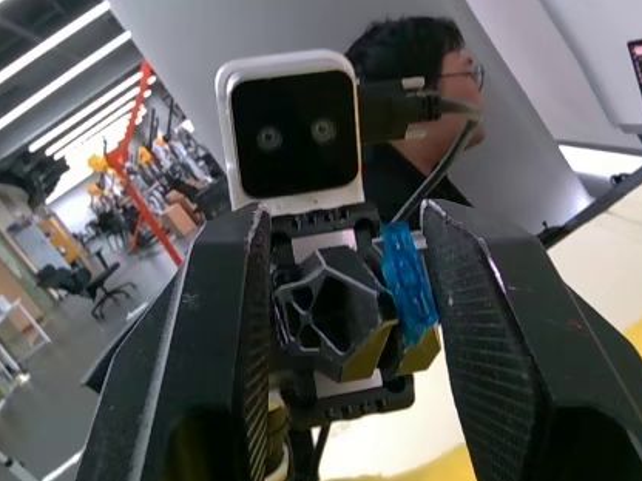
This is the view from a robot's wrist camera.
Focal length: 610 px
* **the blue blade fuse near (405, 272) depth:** 10.2 cm
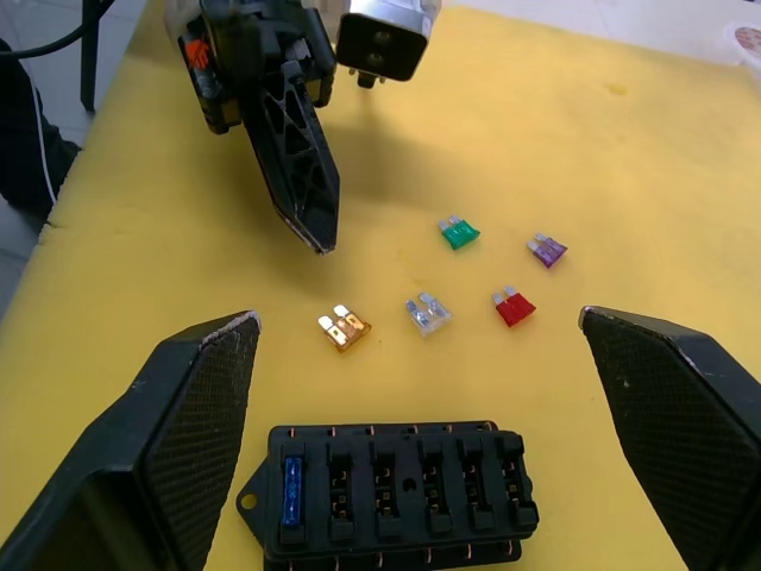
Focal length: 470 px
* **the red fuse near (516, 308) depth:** 23.6 cm
